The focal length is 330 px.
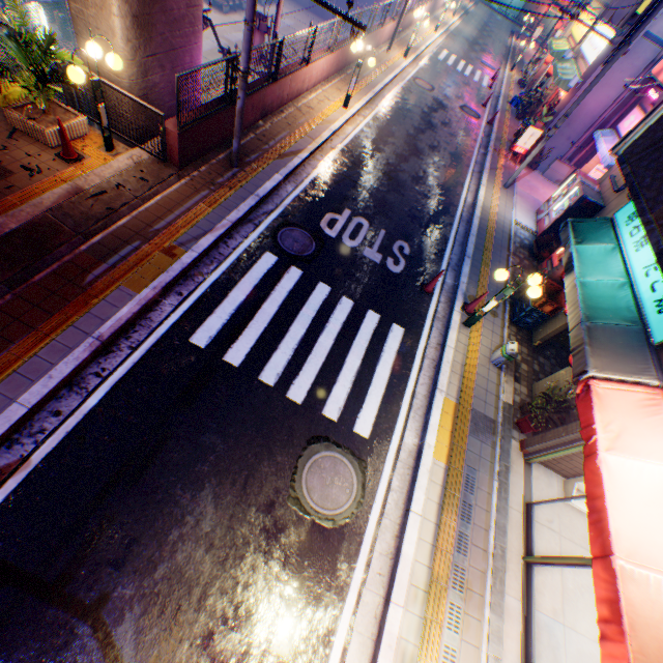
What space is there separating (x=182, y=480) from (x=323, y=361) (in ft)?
11.3

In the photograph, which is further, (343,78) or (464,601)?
(343,78)

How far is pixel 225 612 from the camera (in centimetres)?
462

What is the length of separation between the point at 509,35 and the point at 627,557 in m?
56.6

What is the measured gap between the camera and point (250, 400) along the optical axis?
6.31m

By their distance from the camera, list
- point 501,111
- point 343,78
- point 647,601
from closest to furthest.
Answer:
point 647,601
point 343,78
point 501,111

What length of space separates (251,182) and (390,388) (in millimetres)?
6837

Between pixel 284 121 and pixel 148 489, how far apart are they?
39.2 feet

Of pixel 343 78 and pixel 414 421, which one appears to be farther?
pixel 343 78

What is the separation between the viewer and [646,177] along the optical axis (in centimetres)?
602

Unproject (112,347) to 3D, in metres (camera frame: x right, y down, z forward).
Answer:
(-3.95, 0.29, 5.97)

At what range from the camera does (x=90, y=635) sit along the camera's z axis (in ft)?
13.5

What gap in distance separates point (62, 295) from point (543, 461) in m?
10.2

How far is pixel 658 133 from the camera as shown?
20.9ft

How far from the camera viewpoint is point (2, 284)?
224 inches

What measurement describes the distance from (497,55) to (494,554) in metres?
42.1

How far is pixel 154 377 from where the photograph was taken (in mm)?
5961

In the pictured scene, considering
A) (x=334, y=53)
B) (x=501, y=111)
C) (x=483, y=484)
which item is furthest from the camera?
(x=501, y=111)

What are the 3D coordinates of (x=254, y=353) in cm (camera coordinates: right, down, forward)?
(-160, 46, 686)

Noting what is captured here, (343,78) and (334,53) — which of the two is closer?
(334,53)

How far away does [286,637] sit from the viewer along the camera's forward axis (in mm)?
4699

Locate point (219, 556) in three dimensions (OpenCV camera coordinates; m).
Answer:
(-1.67, 3.35, 4.93)

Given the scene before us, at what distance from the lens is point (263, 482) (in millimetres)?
5648
